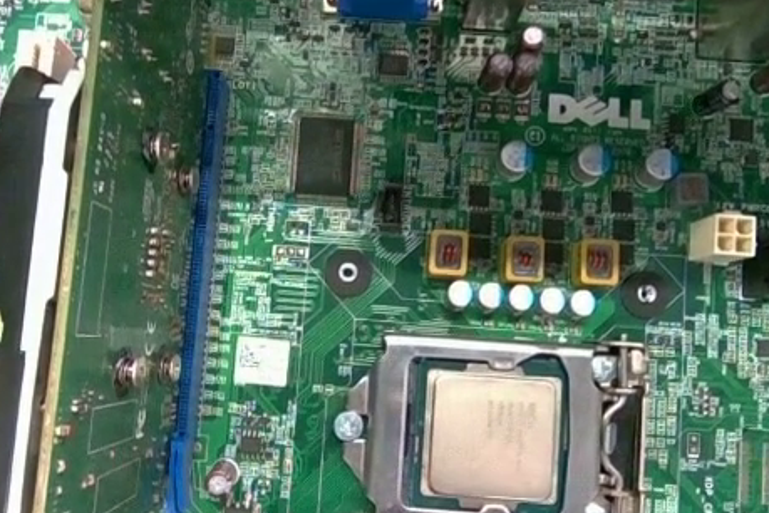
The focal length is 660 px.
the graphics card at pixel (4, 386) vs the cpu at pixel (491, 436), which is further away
the cpu
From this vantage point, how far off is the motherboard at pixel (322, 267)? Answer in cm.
16.8 cm
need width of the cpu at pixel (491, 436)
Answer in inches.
1.3 in
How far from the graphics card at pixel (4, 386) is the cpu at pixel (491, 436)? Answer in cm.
10.6 cm
